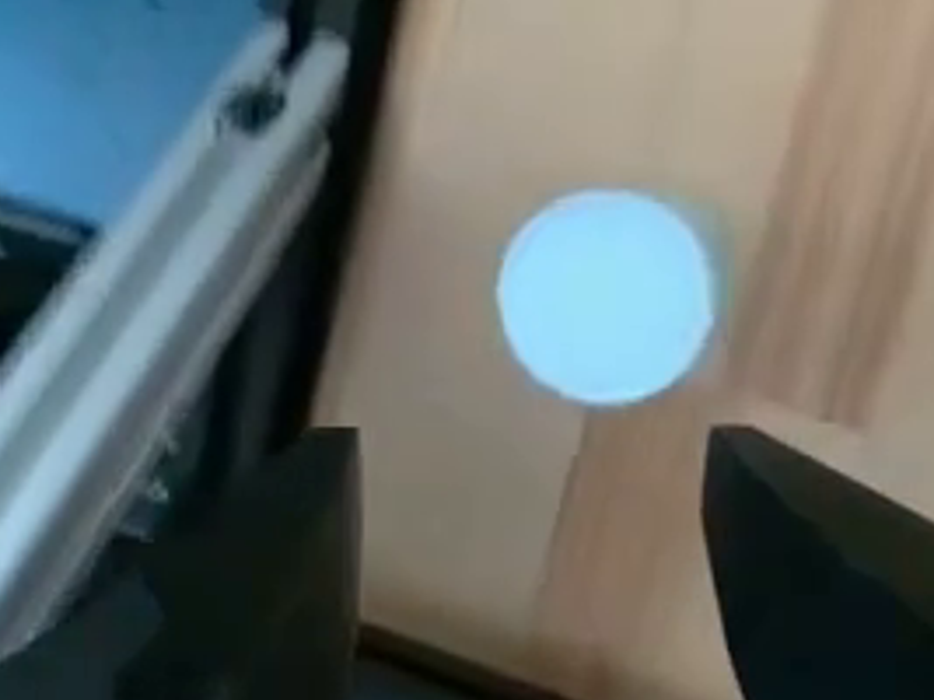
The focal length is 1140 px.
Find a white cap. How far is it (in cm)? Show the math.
Location: (606, 292)
Edge pixels: (498, 297), (718, 297)
Size in pixels = 718 − 498 = 220 px
Physical size ≈ 2.7 cm
Distance from the camera = focal length × physical size / size in pixels = 1140 × 2.7 / 220 = 14.0 cm
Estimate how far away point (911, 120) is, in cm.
18.3
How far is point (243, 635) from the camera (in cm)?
6.4
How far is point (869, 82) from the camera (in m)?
0.184
